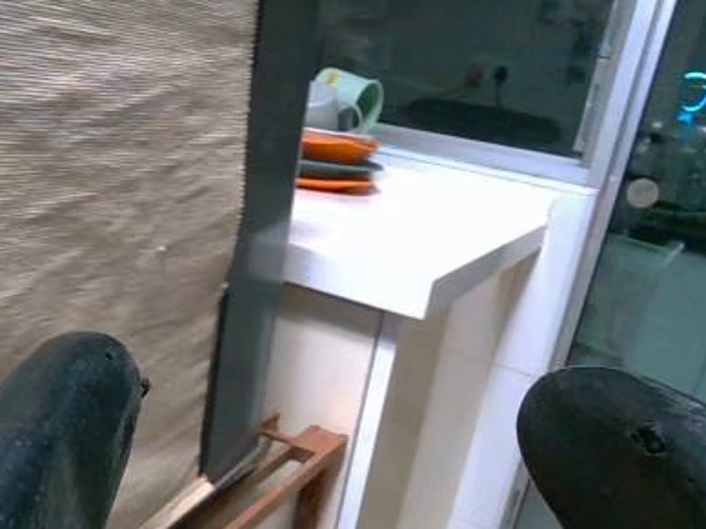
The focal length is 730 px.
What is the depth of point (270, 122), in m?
0.419
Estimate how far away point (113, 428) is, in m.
0.092
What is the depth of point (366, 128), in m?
0.960
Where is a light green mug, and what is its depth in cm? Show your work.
Pixel: (359, 95)
Opposite edges: (340, 127), (353, 74)
Apparent span = √((353 - 340)² + (127 - 74)²) = 55 px
Actual span ≈ 7.0 cm
Distance from the camera = focal length × actual span / apparent span = 730 × 7.0 / 55 = 92.9 cm
